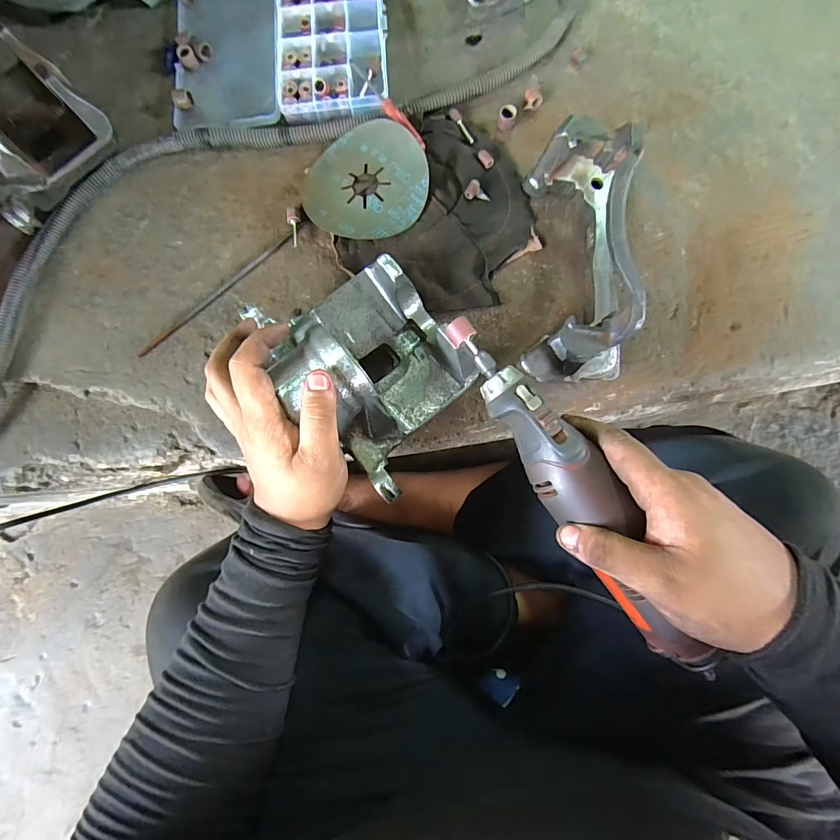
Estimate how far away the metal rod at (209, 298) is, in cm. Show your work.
Edge pixels: (138, 356), (291, 235)
Actual span: about 16.8 cm
Apparent span = sqrt((291 - 138)^2 + (356 - 235)^2) = 195 px
Focal length: about 410 px
Distance from the camera = focal length * actual span / apparent span = 410 * 16.8 / 195 = 35.3 cm
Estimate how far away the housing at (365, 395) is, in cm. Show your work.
Edge pixels: (300, 315), (427, 422)
Actual span: about 11.9 cm
Apparent span = sqrt((427 - 300)^2 + (422 - 315)^2) = 166 px
Distance from the camera = focal length * actual span / apparent span = 410 * 11.9 / 166 = 29.4 cm
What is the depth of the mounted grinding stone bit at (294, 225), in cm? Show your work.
Edge pixels: (292, 205), (296, 247)
Actual span: about 3.6 cm
Apparent span = sqrt((296 - 292)^2 + (247 - 205)^2) = 42 px
Distance from the camera = focal length * actual span / apparent span = 410 * 3.6 / 42 = 35.1 cm
